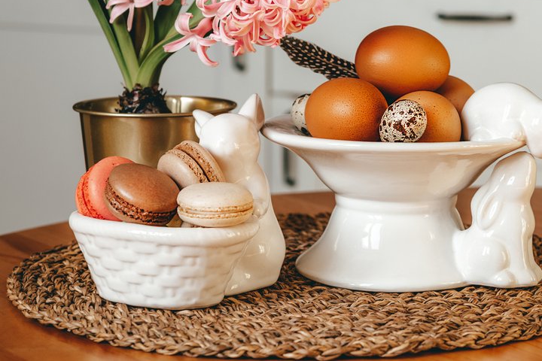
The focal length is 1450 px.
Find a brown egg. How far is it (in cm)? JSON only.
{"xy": [402, 60], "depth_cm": 90.3}
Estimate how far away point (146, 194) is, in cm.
83.9
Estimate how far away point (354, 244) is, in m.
0.92
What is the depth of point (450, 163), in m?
0.89
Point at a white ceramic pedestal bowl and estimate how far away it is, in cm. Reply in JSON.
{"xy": [388, 208], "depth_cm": 91.5}
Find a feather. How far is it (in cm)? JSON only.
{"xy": [317, 59], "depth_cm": 94.8}
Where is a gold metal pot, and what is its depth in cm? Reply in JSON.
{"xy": [141, 127], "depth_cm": 96.8}
